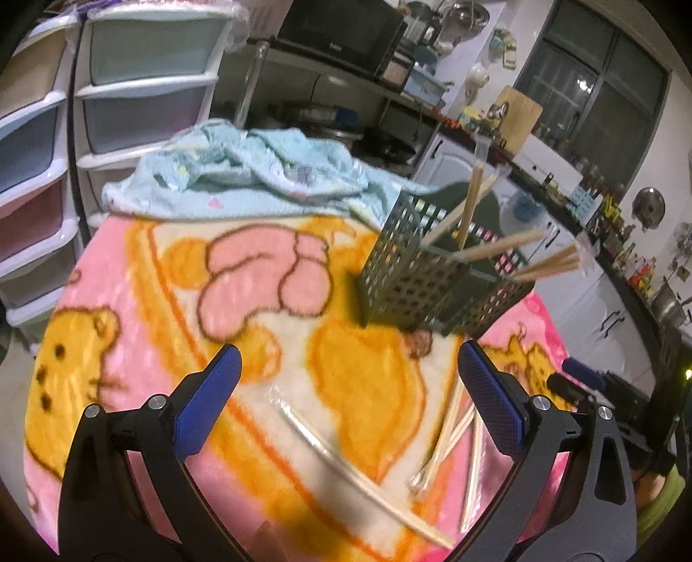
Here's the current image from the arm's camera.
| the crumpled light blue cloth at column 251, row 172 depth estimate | 337mm. |
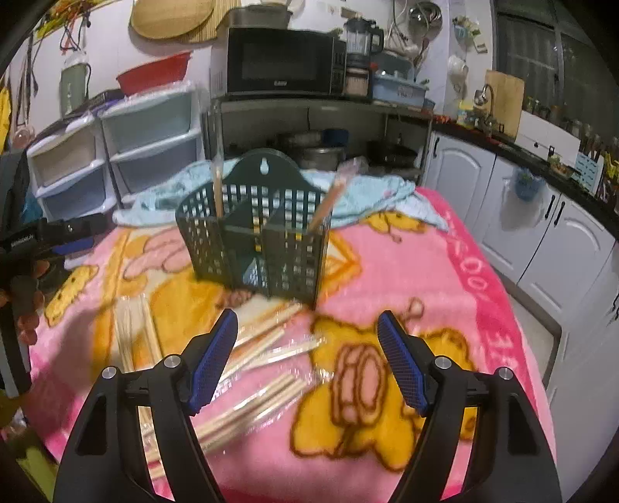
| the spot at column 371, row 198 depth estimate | 489mm. |
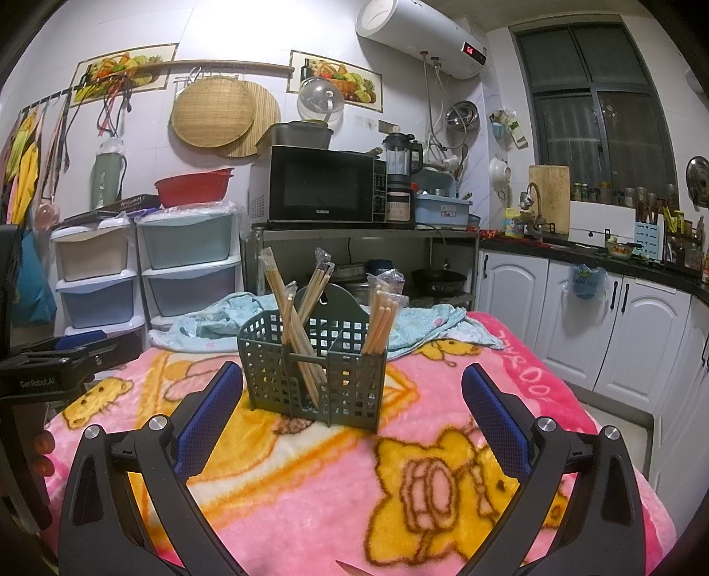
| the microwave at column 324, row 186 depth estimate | 869mm. |
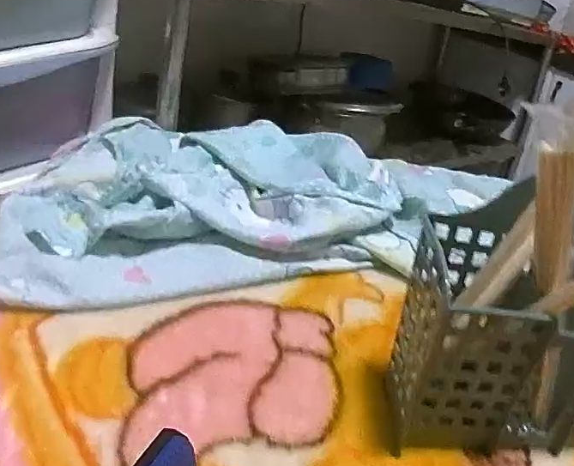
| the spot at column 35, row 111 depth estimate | 620mm. |
